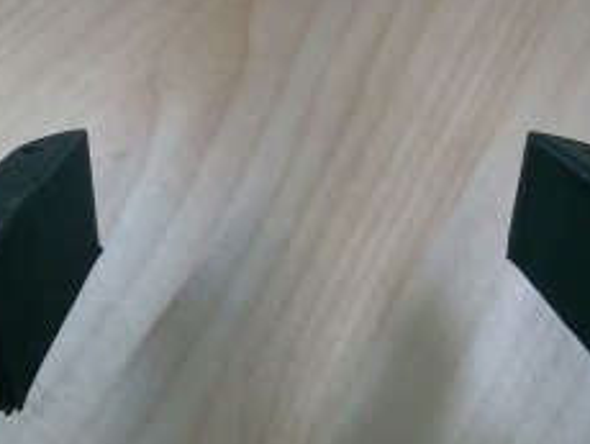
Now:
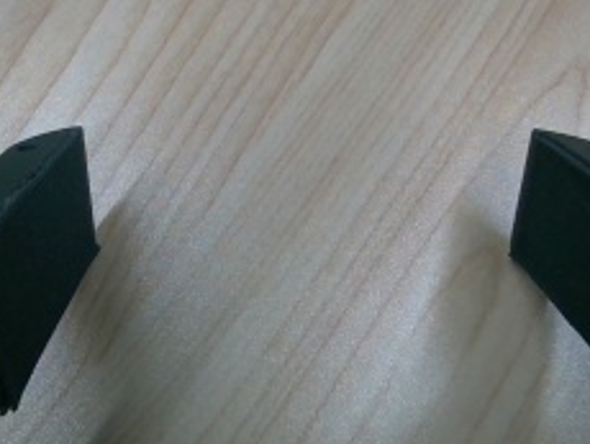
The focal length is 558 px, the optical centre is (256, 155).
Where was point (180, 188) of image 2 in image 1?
[352, 311]
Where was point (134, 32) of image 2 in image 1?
[296, 154]
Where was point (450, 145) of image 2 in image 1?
out of view
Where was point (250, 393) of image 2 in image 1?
out of view
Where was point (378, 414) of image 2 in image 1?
out of view
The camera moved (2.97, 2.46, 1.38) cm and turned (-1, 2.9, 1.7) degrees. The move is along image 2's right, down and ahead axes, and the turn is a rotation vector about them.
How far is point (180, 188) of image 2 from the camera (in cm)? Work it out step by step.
In image 1: (352, 311)
Lens distortion: small
Corrected for the turn = (352, 311) rotated by (1, -2.9, -1.7) degrees = (327, 297)
Parallax in x = 327 − 180 = 147 px
Pixels from centre = 327 − 256 = 71 px
Depth = (focal length × move right − pixels from centre × move ahead) / parallax = (558 × 2.97 − 71 × 1.38) / 147 = (1657.26 − 97.98) / 147 = 1559.28 / 147 = 10.6 cm
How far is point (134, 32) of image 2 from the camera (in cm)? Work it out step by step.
In image 1: (296, 154)
Lens distortion: small
Corrected for the turn = (296, 154) rotated by (1, -2.9, -1.7) degrees = (268, 144)
Parallax in x = 268 − 134 = 134 px
Pixels from centre = 268 − 256 = 12 px
Depth = (focal length × move right − pixels from centre × move ahead) / parallax = (558 × 2.97 − 12 × 1.38) / 134 = (1657.26 − 16.56) / 134 = 1640.7 / 134 = 12.2 cm
